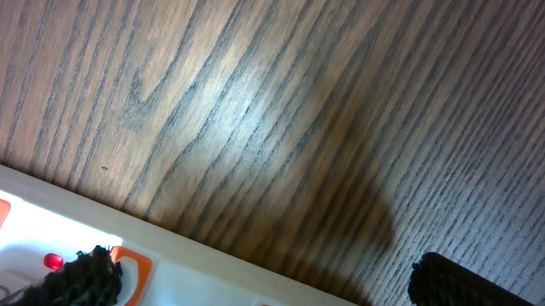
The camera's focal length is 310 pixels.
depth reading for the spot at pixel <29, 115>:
120 mm
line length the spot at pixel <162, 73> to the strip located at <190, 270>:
70 mm
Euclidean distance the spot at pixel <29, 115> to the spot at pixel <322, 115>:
115 mm
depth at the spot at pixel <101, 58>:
113 mm
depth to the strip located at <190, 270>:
102 mm
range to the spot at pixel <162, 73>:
112 mm
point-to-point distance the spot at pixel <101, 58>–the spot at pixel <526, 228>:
164 mm
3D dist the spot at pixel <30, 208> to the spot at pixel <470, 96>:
155 mm
